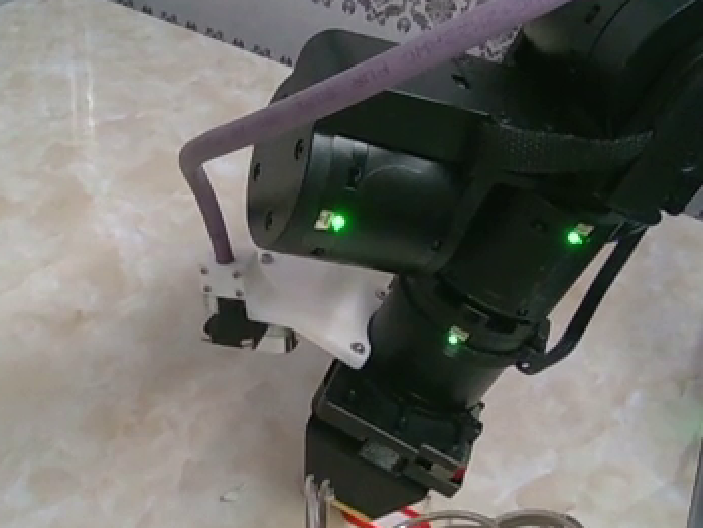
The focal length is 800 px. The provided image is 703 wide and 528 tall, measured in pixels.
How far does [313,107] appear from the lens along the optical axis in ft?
0.693

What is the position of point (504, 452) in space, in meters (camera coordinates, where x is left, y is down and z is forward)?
(-0.085, 0.105, 0.442)

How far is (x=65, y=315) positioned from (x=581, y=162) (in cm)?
33.9

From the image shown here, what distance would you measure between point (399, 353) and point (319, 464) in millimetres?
74

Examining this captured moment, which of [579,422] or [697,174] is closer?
[697,174]

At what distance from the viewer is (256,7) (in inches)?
32.84

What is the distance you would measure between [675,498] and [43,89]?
0.565 meters

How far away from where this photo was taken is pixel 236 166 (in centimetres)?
61.9

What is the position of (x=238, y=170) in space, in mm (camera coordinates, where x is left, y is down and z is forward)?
(88, -72, 615)

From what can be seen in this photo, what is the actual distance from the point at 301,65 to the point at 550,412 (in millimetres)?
301

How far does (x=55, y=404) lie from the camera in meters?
0.414

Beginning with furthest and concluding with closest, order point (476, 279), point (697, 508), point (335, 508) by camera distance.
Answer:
point (697, 508) → point (335, 508) → point (476, 279)

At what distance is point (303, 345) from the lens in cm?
48.0

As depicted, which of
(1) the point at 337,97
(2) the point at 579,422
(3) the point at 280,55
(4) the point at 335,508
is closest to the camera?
(1) the point at 337,97

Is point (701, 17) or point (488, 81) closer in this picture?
point (701, 17)

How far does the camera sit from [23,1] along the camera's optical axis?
0.789 m

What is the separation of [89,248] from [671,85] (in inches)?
15.56

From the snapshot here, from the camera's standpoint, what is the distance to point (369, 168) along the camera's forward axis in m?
0.231

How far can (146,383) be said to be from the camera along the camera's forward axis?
1.430ft

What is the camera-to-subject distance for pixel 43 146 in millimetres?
598

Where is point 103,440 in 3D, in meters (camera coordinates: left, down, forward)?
(0.129, 0.092, 0.401)

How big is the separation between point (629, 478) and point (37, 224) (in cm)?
40.4

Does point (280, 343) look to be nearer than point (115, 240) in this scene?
Yes
